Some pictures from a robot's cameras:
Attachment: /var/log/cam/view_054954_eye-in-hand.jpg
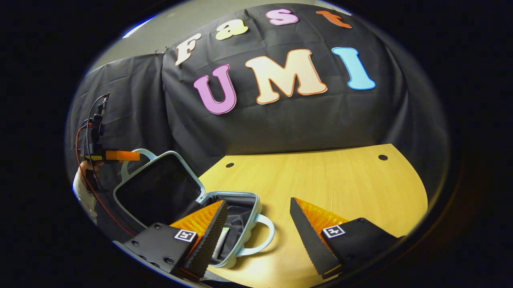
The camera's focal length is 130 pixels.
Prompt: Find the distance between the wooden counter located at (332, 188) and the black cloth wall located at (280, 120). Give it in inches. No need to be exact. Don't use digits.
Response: eighteen inches

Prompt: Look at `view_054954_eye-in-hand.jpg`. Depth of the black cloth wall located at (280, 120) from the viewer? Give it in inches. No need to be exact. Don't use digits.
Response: twenty-six inches

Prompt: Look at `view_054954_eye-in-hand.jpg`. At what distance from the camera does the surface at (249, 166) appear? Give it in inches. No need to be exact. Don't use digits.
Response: twenty-seven inches

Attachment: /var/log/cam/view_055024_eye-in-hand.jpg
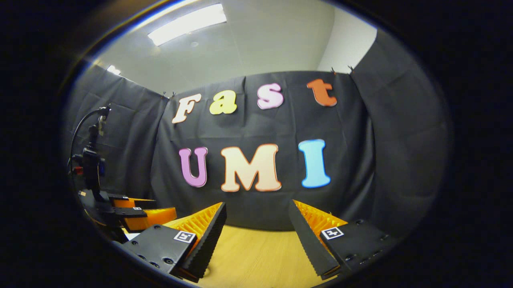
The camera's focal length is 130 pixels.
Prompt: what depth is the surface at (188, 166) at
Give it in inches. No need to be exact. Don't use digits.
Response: thirty-two inches

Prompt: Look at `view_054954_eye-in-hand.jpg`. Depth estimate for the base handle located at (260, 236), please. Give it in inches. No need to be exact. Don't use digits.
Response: eleven inches

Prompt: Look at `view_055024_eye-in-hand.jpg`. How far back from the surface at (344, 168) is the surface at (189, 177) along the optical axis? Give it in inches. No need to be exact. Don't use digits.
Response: six inches

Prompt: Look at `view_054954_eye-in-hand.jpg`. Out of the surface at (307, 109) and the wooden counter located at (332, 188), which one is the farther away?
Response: the surface at (307, 109)

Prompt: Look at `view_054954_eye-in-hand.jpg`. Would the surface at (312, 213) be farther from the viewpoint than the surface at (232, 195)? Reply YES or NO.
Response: NO

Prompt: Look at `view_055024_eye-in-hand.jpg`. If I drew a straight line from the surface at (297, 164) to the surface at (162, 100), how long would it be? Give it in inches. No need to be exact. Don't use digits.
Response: sixty inches

